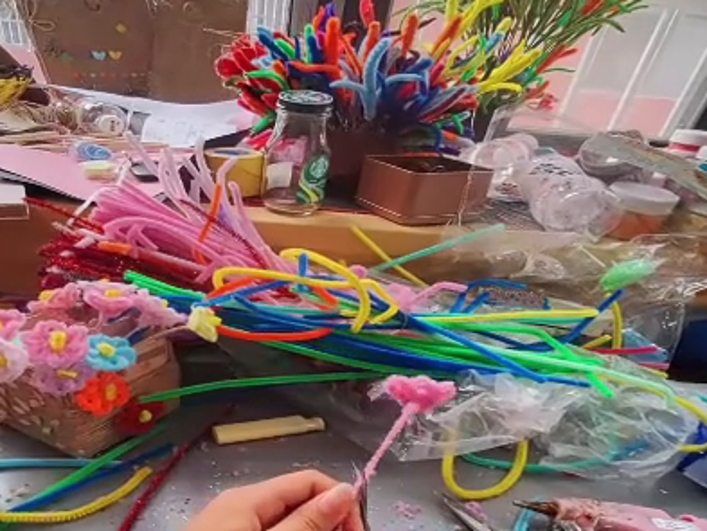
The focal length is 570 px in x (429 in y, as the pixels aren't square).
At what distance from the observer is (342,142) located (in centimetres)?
60.6

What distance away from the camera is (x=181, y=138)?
0.771m

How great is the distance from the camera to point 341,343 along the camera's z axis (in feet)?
1.304

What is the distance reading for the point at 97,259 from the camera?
402 mm

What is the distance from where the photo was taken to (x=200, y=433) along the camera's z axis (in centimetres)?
37.9

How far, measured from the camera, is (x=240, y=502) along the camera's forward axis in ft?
0.689

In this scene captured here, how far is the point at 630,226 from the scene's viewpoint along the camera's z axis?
0.584m

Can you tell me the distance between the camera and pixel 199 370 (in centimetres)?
47.6

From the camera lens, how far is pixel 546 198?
56.1 cm
